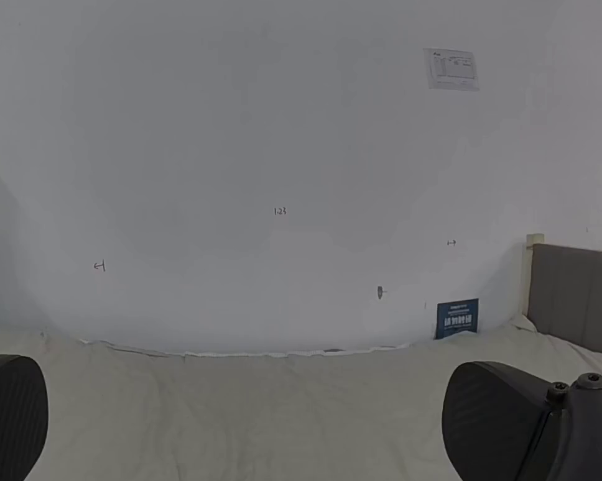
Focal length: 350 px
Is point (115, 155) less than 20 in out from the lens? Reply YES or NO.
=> NO.
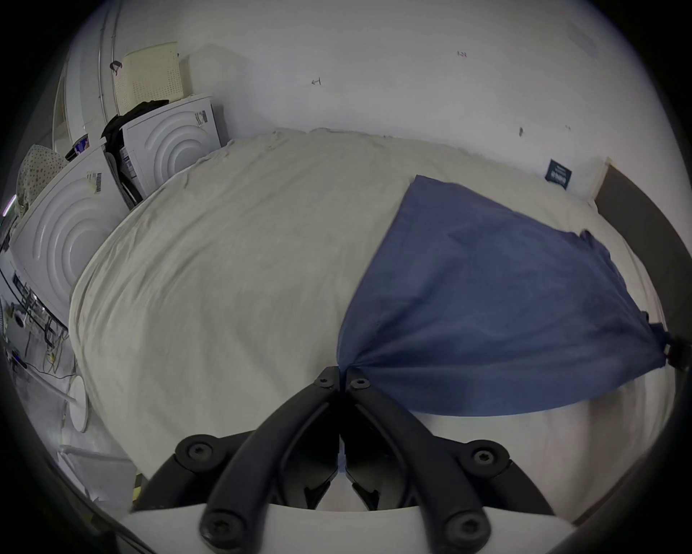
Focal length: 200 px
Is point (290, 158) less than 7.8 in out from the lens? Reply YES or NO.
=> NO.
